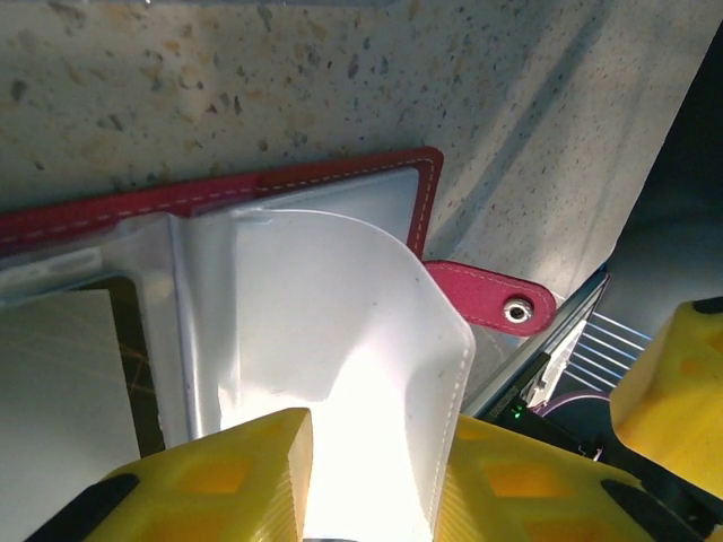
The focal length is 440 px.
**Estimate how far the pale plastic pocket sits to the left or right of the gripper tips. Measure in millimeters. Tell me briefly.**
3 millimetres left or so.

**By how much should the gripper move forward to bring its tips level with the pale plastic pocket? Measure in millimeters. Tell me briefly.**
About 12 millimetres along the axis.

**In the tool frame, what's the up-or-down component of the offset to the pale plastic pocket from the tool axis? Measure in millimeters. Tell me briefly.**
Offset is 16 millimetres up.

